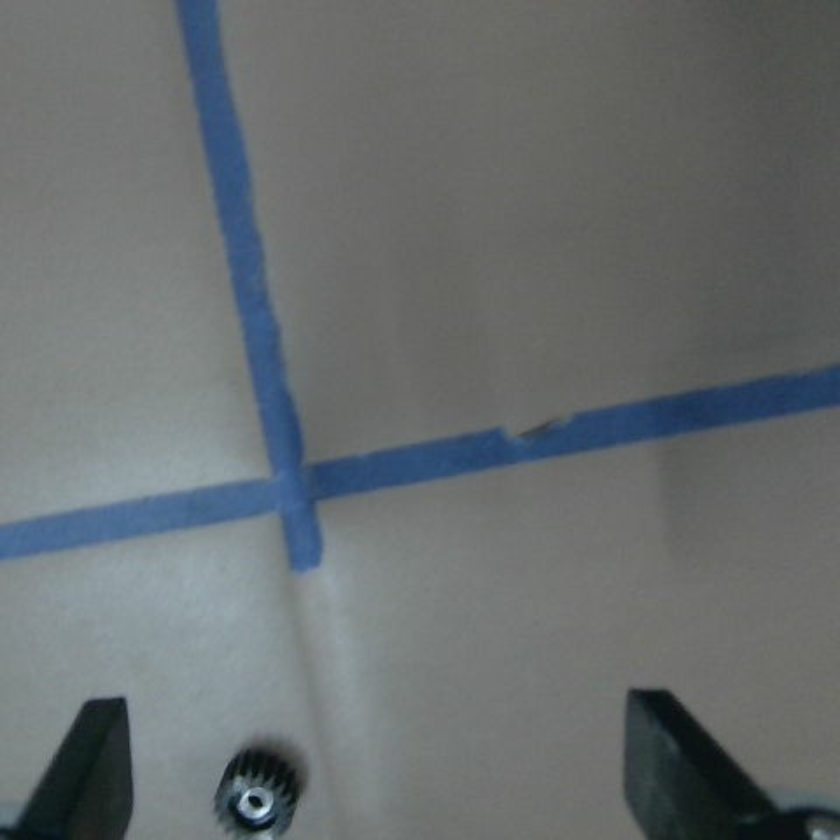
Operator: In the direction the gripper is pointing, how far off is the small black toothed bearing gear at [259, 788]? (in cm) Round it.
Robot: about 6 centimeters
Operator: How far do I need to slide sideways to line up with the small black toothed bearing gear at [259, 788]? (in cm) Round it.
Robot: 3 centimeters left
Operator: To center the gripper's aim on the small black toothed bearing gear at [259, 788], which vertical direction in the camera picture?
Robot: down
